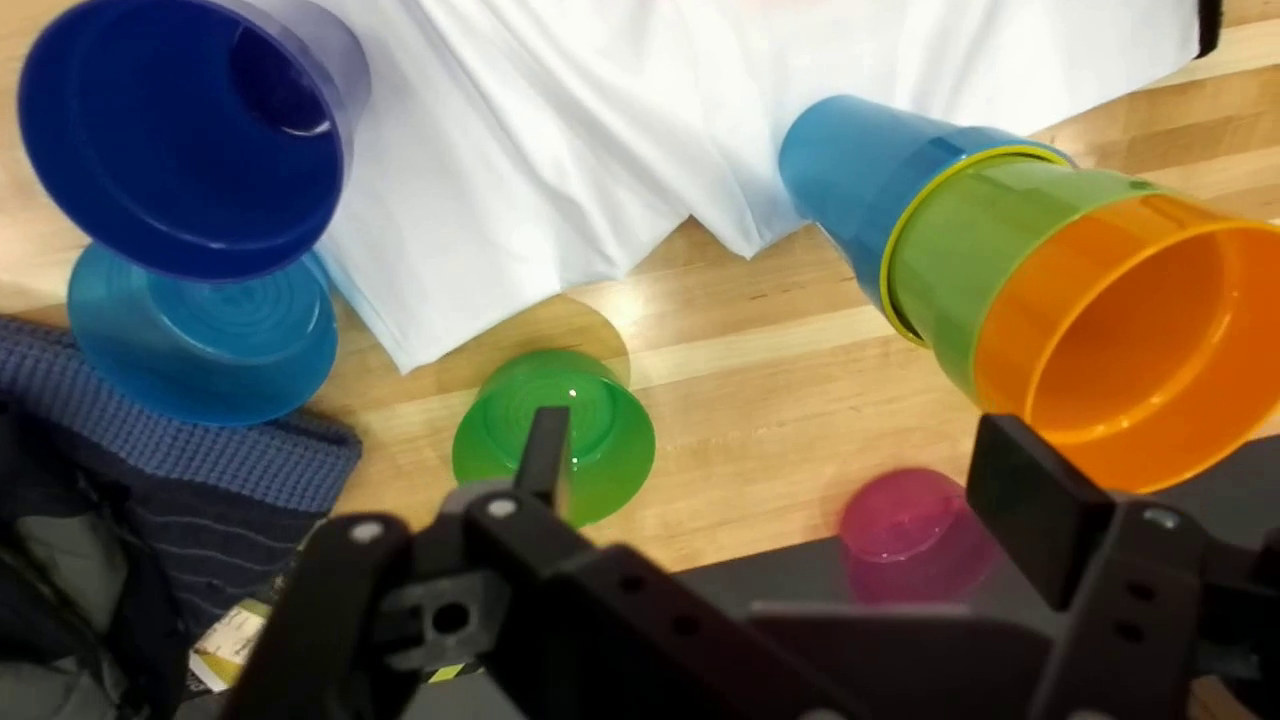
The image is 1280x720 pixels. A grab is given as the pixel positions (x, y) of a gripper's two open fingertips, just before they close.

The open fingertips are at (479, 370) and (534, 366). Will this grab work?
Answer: No

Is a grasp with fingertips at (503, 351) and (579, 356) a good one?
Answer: No

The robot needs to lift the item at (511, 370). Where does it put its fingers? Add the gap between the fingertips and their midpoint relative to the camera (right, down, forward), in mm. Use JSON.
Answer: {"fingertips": [[529, 384], [555, 322]], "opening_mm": 46, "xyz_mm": [-59, -4, 439]}

